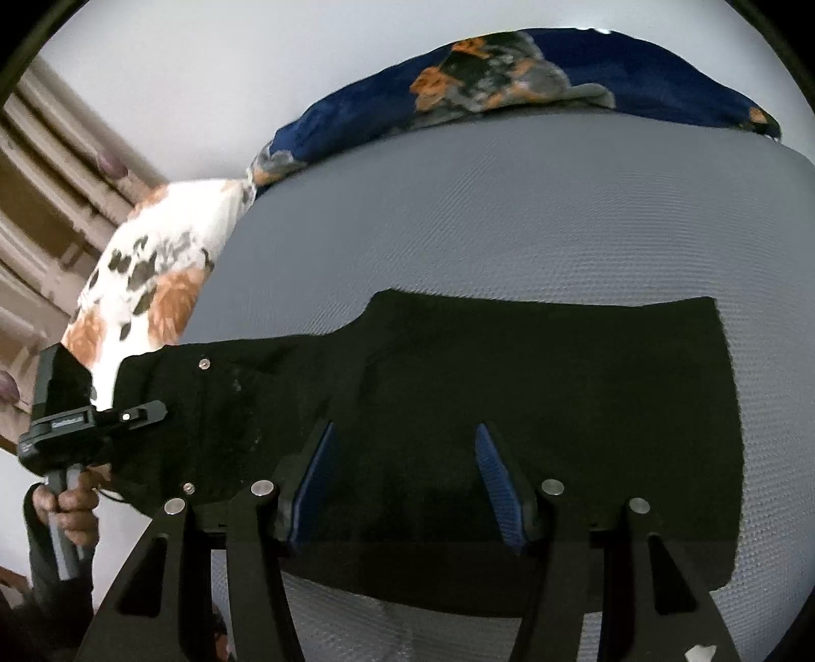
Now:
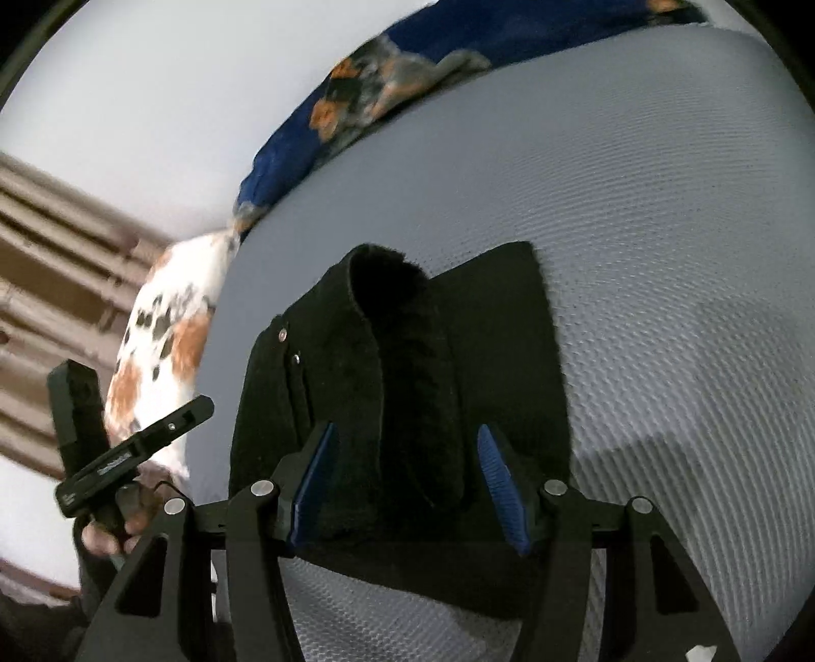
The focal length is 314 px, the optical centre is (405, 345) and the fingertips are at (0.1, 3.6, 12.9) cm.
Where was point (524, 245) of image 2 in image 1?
[709, 301]
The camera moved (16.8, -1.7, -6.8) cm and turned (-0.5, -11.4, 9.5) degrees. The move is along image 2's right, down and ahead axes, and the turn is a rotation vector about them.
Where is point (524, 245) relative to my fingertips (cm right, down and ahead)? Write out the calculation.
In image 1: (709, 301)
Lens distortion: too large to triangulate
Depth ≈ 17.2 cm
Right of the camera ≈ 7.2 cm
Down from the camera ≈ -6.0 cm
Offset = (right, down, depth) - fingertips = (7.2, -6.0, 17.2) - (0.1, 3.6, 12.9) = (7.1, -9.6, 4.3) cm
Would closing now pinch that exact spot? no
